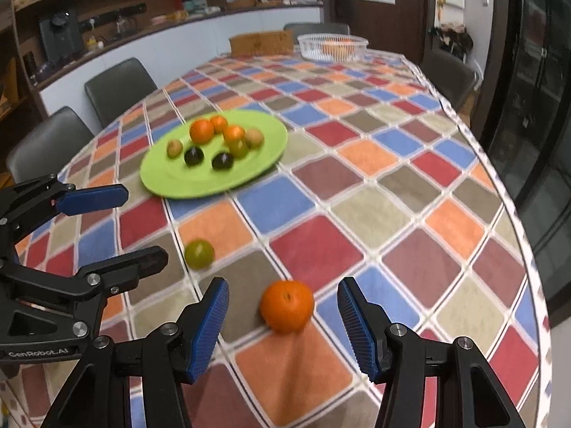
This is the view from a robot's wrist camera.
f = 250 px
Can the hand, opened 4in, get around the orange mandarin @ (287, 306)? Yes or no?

Yes.

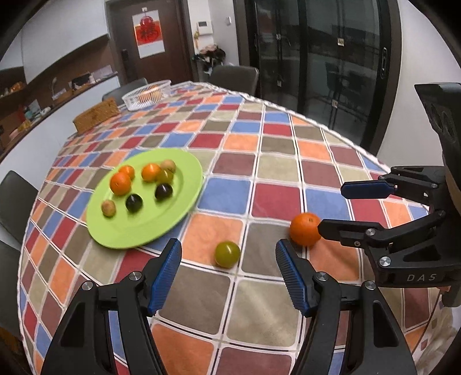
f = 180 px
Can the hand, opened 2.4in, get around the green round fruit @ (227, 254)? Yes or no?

Yes.

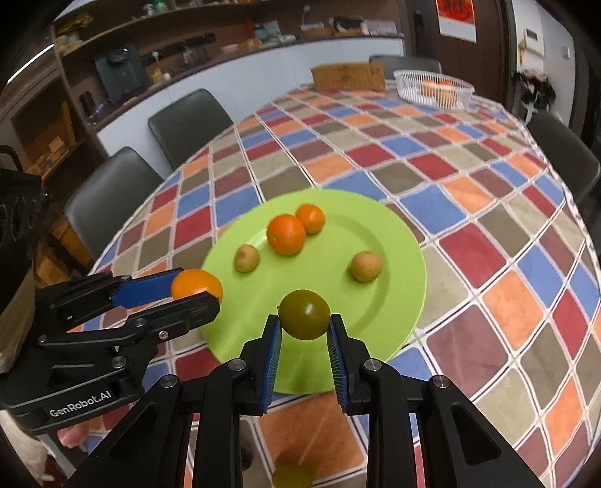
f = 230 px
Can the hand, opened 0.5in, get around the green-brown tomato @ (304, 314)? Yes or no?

No.

